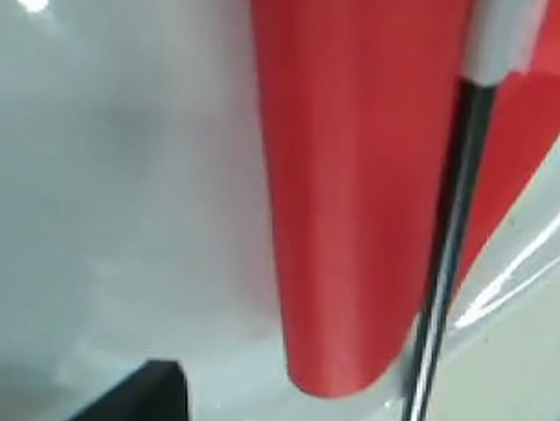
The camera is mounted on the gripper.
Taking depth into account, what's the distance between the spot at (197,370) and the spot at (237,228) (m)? 0.037
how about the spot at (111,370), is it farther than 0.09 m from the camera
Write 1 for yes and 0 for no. 1
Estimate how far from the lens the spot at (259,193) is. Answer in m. 0.140
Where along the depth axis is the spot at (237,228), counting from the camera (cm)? 14.3
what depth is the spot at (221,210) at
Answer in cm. 13.8
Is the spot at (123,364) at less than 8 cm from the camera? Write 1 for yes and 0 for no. 0
